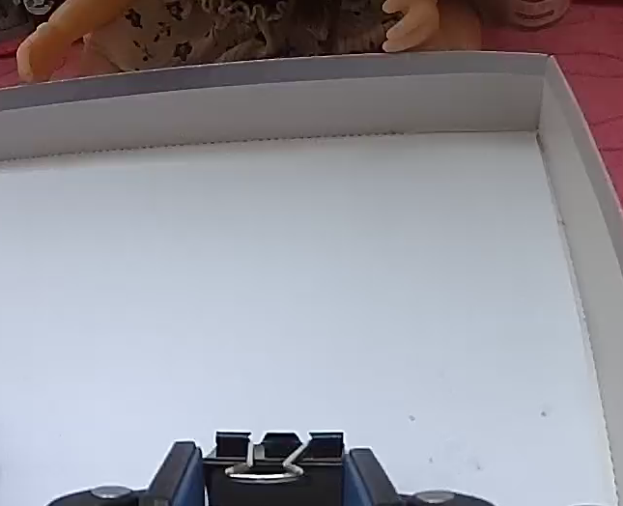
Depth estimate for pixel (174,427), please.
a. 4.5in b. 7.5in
b
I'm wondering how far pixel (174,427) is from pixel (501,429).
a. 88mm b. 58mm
a
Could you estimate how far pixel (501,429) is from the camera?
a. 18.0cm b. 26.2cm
a
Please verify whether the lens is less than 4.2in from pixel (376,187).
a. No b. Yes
a
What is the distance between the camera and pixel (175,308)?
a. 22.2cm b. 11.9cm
a
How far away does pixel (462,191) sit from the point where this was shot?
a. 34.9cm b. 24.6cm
b
